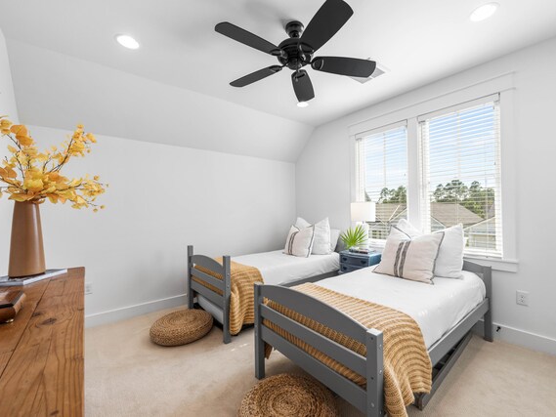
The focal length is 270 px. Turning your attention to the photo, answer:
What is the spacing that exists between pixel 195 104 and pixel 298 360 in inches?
116

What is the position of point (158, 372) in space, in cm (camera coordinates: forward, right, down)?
(214, -93, 129)

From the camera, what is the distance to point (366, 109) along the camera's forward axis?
11.8 feet

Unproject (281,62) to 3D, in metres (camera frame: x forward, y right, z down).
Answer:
(2.00, 0.04, -1.10)

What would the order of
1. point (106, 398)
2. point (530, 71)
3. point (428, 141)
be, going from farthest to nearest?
point (428, 141) > point (530, 71) > point (106, 398)

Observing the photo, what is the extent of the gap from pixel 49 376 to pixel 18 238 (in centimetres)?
115

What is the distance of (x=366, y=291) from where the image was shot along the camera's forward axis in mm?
2010

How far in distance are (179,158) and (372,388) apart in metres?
3.36

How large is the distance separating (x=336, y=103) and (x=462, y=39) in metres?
1.49

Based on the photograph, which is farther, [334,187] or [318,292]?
[334,187]

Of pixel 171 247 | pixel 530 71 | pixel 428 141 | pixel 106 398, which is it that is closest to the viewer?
pixel 106 398

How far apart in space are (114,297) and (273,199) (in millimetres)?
2580

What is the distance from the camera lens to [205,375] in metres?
2.07

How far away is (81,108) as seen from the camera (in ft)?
9.37

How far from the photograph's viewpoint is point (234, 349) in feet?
8.00

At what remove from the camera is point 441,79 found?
2.83 metres

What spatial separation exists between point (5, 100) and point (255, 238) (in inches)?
123

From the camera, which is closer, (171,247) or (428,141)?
(428,141)

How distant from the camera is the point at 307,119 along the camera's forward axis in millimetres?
4070

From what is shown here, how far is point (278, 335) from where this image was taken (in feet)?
6.02

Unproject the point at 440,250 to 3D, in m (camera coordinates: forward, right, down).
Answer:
(2.41, 1.52, 0.39)

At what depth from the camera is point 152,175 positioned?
3.45m

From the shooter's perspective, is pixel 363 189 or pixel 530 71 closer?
pixel 530 71
